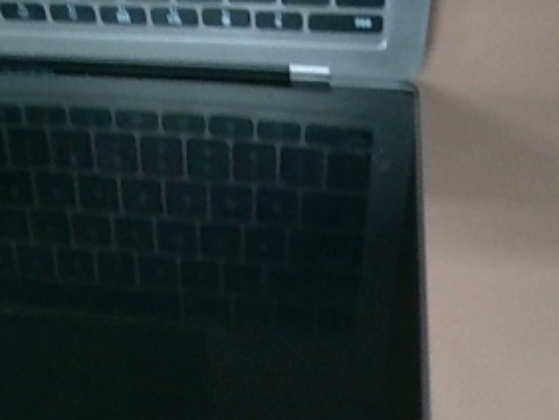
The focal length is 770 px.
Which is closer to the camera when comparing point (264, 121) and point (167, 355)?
point (167, 355)

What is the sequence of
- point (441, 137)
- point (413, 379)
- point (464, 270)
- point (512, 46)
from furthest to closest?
point (464, 270)
point (441, 137)
point (512, 46)
point (413, 379)

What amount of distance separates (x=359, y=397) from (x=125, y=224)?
0.089 m

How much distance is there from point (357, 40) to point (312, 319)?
13.1 centimetres

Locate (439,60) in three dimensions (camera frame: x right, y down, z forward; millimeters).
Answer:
(59, -54, 291)

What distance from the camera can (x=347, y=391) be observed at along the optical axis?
0.549 ft

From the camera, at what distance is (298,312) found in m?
0.189

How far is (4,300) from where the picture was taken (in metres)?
0.192

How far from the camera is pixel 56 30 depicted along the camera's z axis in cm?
29.3

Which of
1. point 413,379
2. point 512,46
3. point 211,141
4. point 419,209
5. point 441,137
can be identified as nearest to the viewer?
point 413,379

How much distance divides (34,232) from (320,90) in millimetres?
122

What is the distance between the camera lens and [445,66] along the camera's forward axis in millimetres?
292

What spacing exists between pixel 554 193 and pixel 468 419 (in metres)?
0.154

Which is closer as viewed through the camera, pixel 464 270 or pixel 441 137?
pixel 441 137

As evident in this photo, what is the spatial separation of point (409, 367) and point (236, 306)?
4.6 centimetres

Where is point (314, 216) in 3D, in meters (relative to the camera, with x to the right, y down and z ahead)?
(0.010, 0.002, 0.223)

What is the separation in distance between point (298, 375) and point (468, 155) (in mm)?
170

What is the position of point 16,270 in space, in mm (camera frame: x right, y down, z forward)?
(-69, 16, 202)

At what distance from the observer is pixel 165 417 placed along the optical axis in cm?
16.1

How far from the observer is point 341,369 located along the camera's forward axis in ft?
0.568

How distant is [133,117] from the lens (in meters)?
0.272

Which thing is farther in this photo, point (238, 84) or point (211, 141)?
point (238, 84)

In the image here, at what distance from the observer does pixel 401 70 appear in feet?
0.947
